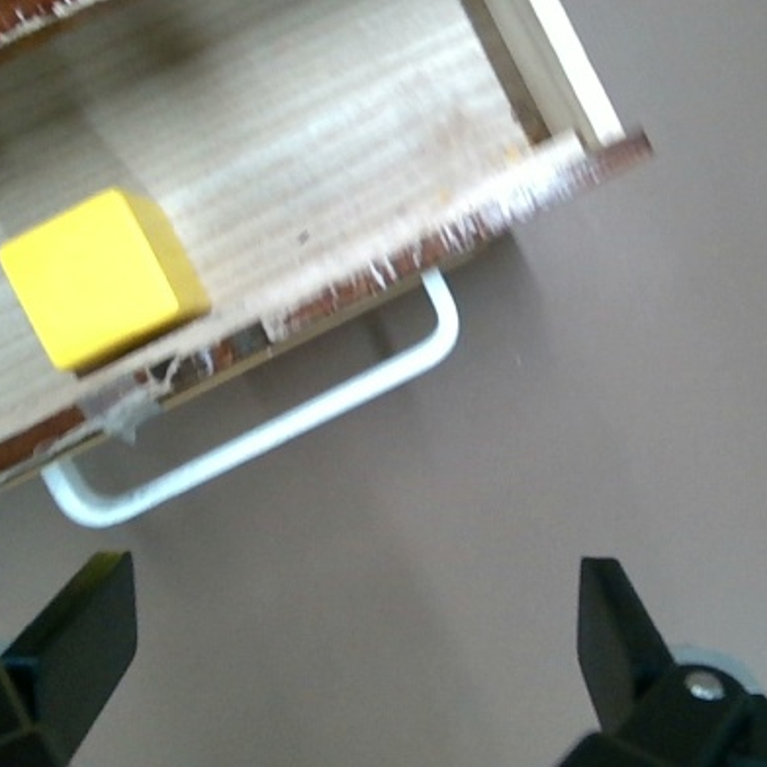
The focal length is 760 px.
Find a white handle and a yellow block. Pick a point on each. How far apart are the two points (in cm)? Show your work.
White handle: pixel (98, 511), depth ≈ 28.1 cm
Yellow block: pixel (102, 276), depth ≈ 26.5 cm
Offset in the image plane ≈ 8.8 cm
Depth offset = 28.1 - 26.5 = 1.6 cm
Total distance = √(offset in the image plane² + depth offset²) = √(8.8² + 1.6²) = 8.9 cm
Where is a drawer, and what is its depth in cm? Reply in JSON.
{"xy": [359, 92], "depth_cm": 31.5}
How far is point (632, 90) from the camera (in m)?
0.44
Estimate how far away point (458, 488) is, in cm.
43.7
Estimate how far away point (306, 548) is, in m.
0.43
